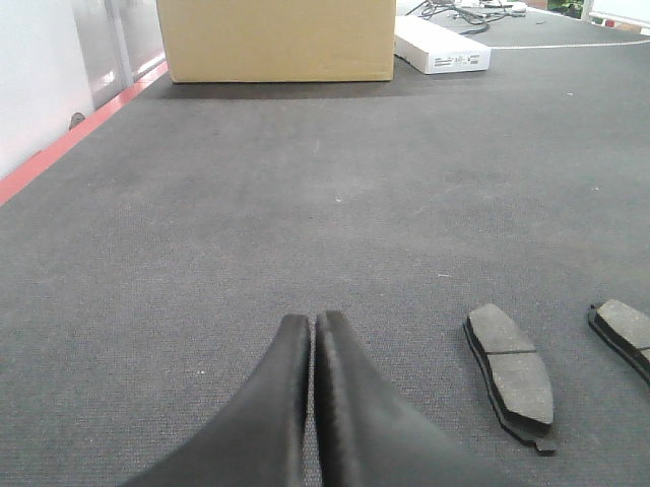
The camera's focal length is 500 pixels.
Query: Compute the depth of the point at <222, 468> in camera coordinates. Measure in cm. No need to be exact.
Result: 6 cm
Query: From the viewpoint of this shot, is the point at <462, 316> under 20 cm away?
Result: no
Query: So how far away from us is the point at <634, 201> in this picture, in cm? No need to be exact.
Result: 53 cm
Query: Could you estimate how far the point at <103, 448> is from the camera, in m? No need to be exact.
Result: 0.28 m
